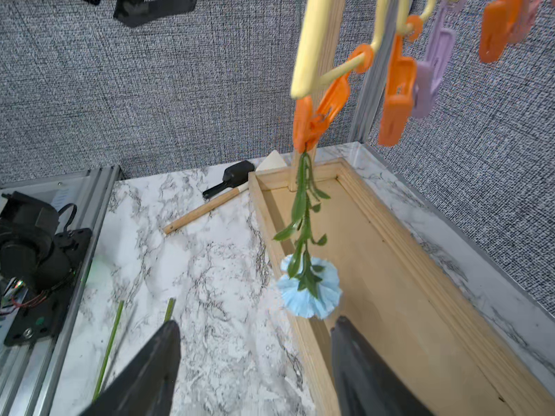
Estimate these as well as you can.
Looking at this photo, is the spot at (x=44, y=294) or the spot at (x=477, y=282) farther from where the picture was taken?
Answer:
spot at (x=477, y=282)
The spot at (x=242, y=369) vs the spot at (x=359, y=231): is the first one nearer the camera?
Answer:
Yep.
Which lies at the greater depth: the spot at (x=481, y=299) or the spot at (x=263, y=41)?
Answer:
spot at (x=263, y=41)
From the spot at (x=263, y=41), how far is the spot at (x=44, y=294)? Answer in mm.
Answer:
629
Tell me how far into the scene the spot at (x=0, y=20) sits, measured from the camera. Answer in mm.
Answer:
370
